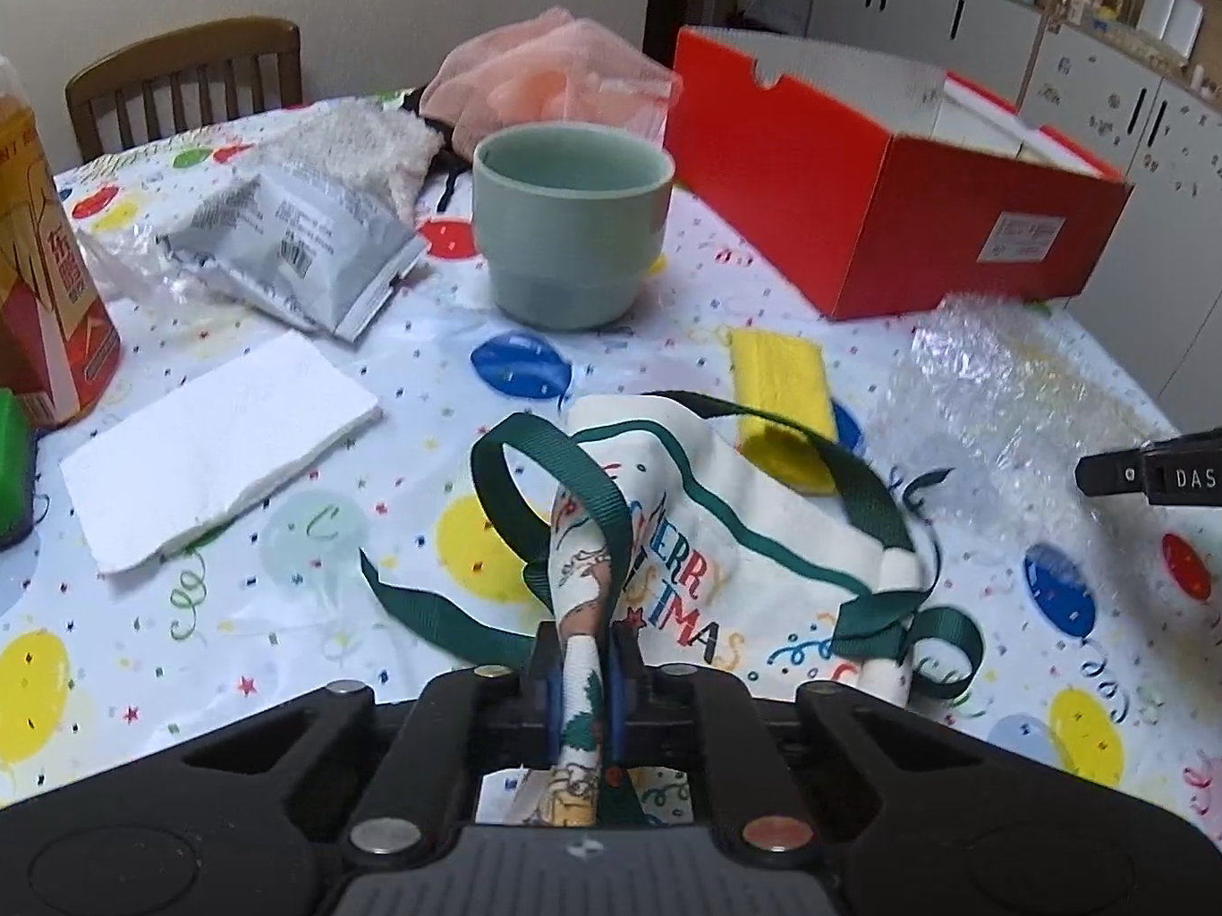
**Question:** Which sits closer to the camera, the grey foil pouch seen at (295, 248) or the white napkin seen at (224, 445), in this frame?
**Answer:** the white napkin

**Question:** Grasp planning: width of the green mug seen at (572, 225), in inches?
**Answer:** 3.2 in

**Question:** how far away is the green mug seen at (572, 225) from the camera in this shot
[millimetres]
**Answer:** 248 mm

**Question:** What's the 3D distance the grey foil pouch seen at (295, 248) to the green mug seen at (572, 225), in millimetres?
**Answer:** 131 mm

